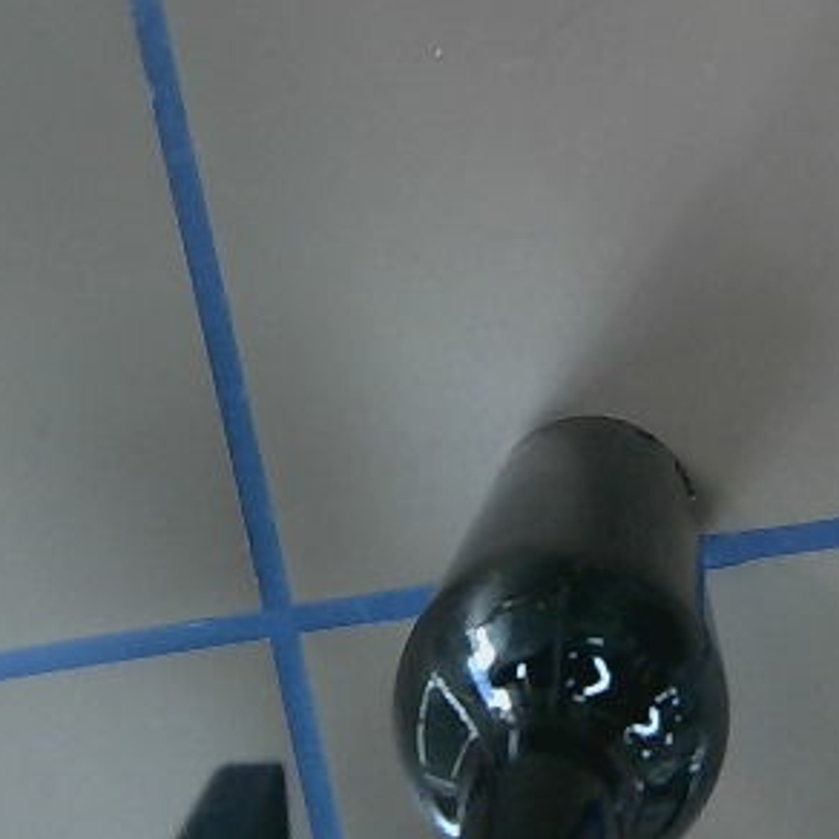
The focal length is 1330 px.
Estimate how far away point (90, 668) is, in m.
0.443
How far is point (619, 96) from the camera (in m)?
0.407
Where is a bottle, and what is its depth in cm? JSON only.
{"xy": [558, 682], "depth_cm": 24.8}
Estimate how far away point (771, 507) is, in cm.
42.2
